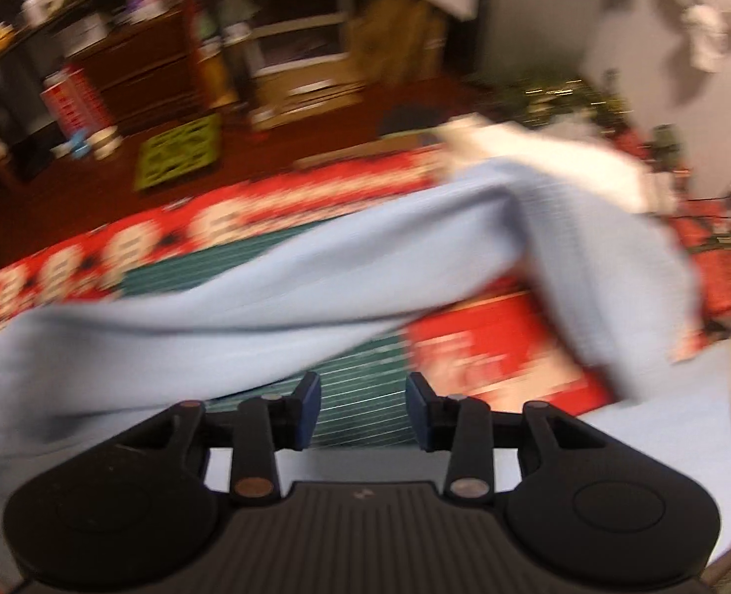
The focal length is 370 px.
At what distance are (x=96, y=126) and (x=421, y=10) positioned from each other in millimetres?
1407

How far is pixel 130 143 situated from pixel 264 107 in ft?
2.169

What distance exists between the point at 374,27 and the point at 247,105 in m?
0.584

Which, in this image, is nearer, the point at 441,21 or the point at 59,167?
the point at 441,21

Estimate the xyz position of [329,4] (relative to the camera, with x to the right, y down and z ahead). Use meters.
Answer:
(-0.144, -1.141, 1.149)

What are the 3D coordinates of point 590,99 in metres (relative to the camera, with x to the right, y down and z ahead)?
(0.911, -0.816, 1.193)

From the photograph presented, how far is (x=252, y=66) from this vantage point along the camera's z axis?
1.135 meters

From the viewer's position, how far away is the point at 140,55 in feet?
3.249

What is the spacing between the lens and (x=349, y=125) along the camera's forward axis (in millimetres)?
1266

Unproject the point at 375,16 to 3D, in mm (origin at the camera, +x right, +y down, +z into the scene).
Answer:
(34, -1094, 1178)

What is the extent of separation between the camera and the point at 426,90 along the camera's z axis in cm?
136.8

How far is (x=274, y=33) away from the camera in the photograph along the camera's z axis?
1.212 m

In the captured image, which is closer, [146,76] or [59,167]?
[146,76]

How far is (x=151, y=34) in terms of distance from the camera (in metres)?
0.930

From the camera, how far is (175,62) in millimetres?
1063

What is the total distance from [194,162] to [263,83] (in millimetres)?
455

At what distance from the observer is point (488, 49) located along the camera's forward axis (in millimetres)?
1094

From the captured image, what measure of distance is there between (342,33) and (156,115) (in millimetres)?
823

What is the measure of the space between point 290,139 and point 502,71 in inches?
32.31

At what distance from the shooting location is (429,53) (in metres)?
1.154

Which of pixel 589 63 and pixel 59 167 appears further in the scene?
pixel 59 167
